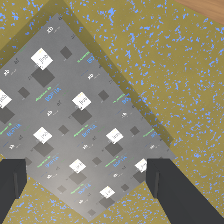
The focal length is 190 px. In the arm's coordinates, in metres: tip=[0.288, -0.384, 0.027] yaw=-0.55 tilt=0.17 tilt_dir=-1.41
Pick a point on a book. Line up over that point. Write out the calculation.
Book: pixel (65, 122)
Where the gripper would land: (76, 114)
Offset right in the image ~ -0.013 m
Offset up in the image ~ -0.009 m
Image right, in the arm's axes = (cos(yaw), sin(yaw)) = (cos(-0.55), sin(-0.55)) = (0.853, -0.523)
Image up, in the arm's axes = (-sin(yaw), cos(yaw)) = (0.523, 0.853)
Move = offset right * image right + offset up * image up = -0.013 * (0.853, -0.523) + (-0.009) * (0.523, 0.853) = (-0.016, -0.001) m
New position = tip + move = (0.288, -0.384) + (-0.016, -0.001) = (0.272, -0.385) m
Distance to move = sqrt((-0.016)**2 + (-0.001)**2) = 0.016 m
Lined up before the move (within 0.02 m)? 0.016 < 0.02, so yes
